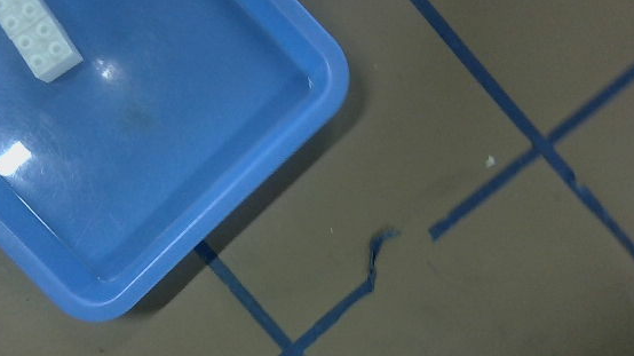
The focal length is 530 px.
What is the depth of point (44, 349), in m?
0.40
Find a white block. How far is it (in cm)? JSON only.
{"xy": [20, 9], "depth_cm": 37.3}
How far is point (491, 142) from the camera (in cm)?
38.6
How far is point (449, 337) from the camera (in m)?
0.39
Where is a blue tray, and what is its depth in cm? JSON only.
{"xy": [98, 172], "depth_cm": 39.6}
